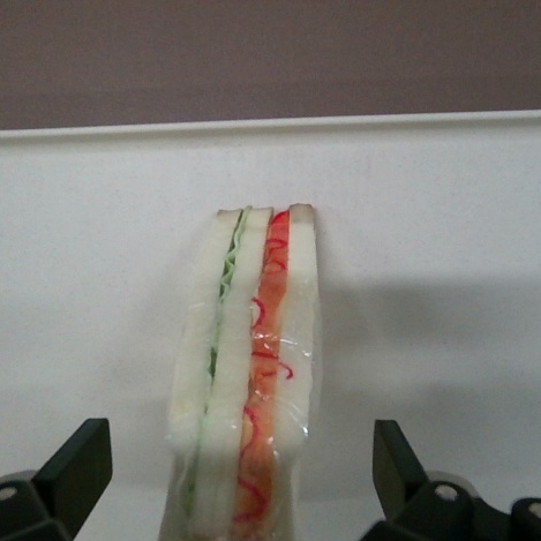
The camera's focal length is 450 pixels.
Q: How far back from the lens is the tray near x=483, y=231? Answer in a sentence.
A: It's roughly 21.2 cm from the lens.
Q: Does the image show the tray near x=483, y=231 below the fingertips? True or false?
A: False.
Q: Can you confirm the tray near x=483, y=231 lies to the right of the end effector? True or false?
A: true
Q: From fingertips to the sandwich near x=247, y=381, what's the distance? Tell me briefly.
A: 3.1 cm, roughly.
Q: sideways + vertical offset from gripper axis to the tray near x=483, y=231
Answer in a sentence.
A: Move the gripper 11.0 cm to the right and 6.8 cm up.
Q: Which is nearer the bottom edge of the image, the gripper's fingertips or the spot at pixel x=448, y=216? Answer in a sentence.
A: The gripper's fingertips are closer to the bottom edge than the spot at pixel x=448, y=216.
